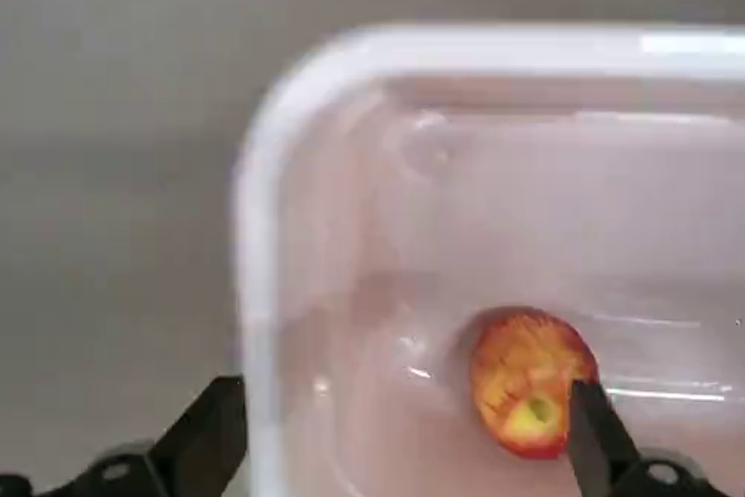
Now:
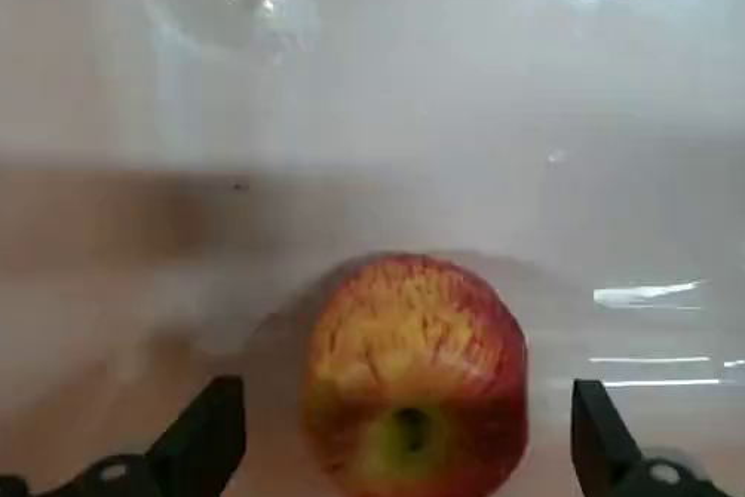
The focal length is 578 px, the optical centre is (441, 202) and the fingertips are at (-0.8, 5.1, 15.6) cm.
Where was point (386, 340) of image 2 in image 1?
[533, 362]
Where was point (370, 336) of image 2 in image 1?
[525, 360]
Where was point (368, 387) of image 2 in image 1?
[523, 387]
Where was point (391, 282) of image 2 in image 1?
[529, 330]
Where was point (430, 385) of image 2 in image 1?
[551, 386]
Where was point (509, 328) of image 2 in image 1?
[588, 355]
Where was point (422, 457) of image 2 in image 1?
[545, 425]
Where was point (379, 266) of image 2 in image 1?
[519, 319]
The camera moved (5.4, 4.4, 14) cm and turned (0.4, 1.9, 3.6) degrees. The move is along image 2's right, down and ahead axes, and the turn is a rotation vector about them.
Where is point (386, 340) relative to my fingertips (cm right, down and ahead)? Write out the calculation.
Match in image 1: (533, 362)
Lens distortion: small
With the camera's turn undone = (533, 362) rotated by (-0.4, -1.9, -3.6) degrees = (524, 360)
Shift in x = 524 − 386 = 138 px
Pixels from centre = 524 − 441 = 83 px
Depth = (focal length × move right − pixels from centre × move ahead) ÷ shift = (578 × 5.4 − 83 × 14) ÷ 138 = (3121.2 − 1162) ÷ 138 = 1959.2 ÷ 138 = 14.2 cm
Right of the camera = (x − centre x) × depth ÷ focal length = (386 − 441) × 14.2 ÷ 578 = -1.4 cm
Down from the camera = (y − centre y) × depth ÷ focal length = (340 − 202) × 14.2 ÷ 578 = 3.4 cm
From the fingertips = (right, down, depth) − fingertips = (-1.4, 3.4, 14.2) − (-0.8, 5.1, 15.6) = (-0.6, -1.7, -1.4) cm
If I closed now, would that point be between the fingertips? no
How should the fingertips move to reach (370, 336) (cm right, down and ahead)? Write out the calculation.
Match in image 1: (525, 360)
Lens distortion: small
With the camera's turn undone = (525, 360) rotated by (-0.4, -1.9, -3.6) degrees = (516, 359)
Shift in x = 516 − 370 = 146 px
Pixels from centre = 516 − 441 = 75 px
Depth = (focal length × move right − pixels from centre × move ahead) ÷ shift = (578 × 5.4 − 75 × 14) ÷ 146 = (3121.2 − 1050) ÷ 146 = 2071.2 ÷ 146 = 14.2 cm
Right of the camera = (x − centre x) × depth ÷ focal length = (370 − 441) × 14.2 ÷ 578 = -1.7 cm
Down from the camera = (y − centre y) × depth ÷ focal length = (336 − 202) × 14.2 ÷ 578 = 3.3 cm
From the fingertips = (right, down, depth) − fingertips = (-1.7, 3.3, 14.2) − (-0.8, 5.1, 15.6) = (-0.9, -1.8, -1.4) cm
If I closed now, would that point be between the fingertips? no
